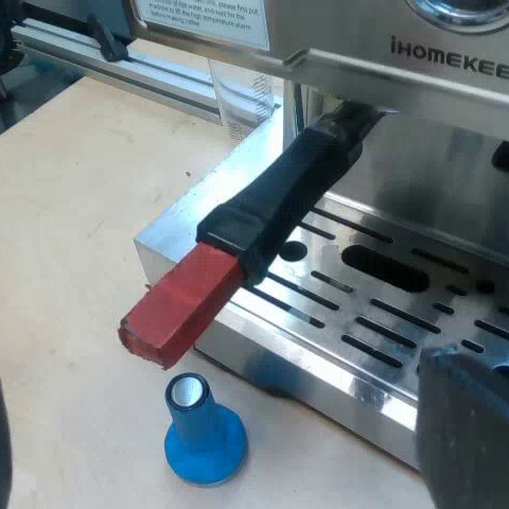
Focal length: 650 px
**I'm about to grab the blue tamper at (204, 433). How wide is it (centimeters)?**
4.7cm

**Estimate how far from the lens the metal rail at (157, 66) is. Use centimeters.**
66.2cm

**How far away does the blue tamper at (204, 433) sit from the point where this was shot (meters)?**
0.360m

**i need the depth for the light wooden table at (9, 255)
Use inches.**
21.8in

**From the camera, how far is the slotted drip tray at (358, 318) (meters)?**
0.378m

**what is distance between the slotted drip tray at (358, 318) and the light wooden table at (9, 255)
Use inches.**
12.3in

